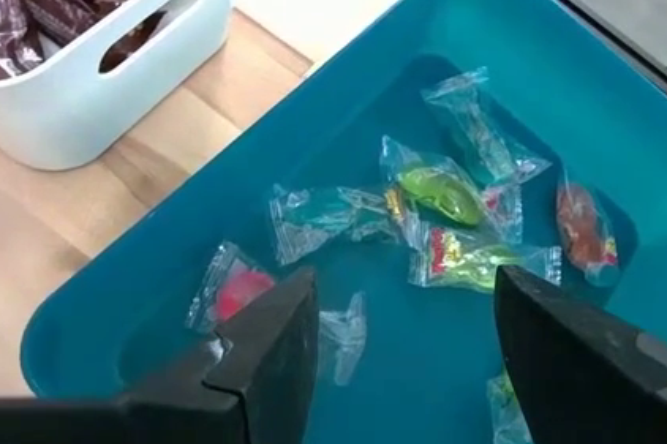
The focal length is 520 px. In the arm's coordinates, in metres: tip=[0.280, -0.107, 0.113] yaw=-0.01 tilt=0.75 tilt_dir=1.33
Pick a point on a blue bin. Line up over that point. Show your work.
Blue bin: at (397, 438)
Spot straight below the gripper: (342, 346)
Error right in the picture ≈ 0.027 m
Error up in the picture ≈ -0.036 m
Picture right, in the arm's axes = (cos(yaw), sin(yaw)) = (cos(-0.01), sin(-0.01)) = (1.000, -0.010)
Picture up, in the arm's axes = (-sin(yaw), cos(yaw)) = (0.010, 1.000)
Move = error right * picture right + error up * picture up = 0.027 * (1.000, -0.010) + (-0.036) * (0.010, 1.000) = (0.027, -0.036) m
New position = tip + move = (0.280, -0.107) + (0.027, -0.036) = (0.307, -0.143) m
Distance to move = sqrt(0.027^2 + (-0.036)^2) = 0.045 m
Lined up already (within 0.02 m)? 0.045 >= 0.02, so no
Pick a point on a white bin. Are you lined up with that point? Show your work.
White bin: at (56, 112)
Spot straight below the gripper: (342, 346)
Error right in the picture ≈ -0.109 m
Error up in the picture ≈ 0.072 m
Picture right, in the arm's axes = (cos(yaw), sin(yaw)) = (cos(-0.01), sin(-0.01)) = (1.000, -0.010)
Picture up, in the arm's axes = (-sin(yaw), cos(yaw)) = (0.010, 1.000)
Move = error right * picture right + error up * picture up = -0.109 * (1.000, -0.010) + 0.072 * (0.010, 1.000) = (-0.108, 0.073) m
New position = tip + move = (0.280, -0.107) + (-0.108, 0.073) = (0.172, -0.034) m
Distance to move = sqrt((-0.108)^2 + 0.073^2) = 0.130 m
Lined up (within 0.02 m)? 0.130 >= 0.02, so no
